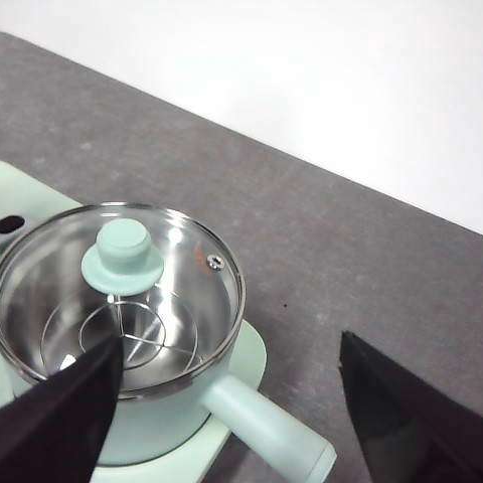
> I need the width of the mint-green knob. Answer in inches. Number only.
1.7
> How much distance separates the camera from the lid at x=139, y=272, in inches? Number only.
10.6
